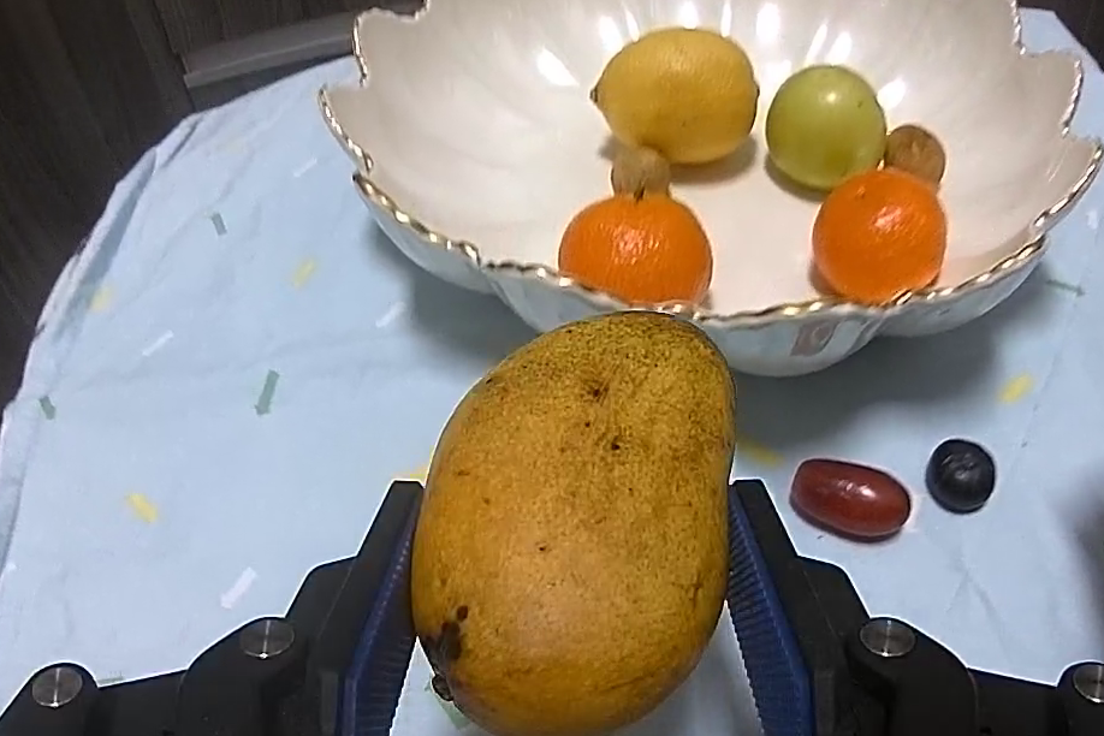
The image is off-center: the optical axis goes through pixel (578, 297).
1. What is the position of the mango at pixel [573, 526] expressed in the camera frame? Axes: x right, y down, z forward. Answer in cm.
(0.0, 2.8, 9.4)
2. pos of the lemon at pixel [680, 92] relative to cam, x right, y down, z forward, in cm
(4.0, -8.1, 26.4)
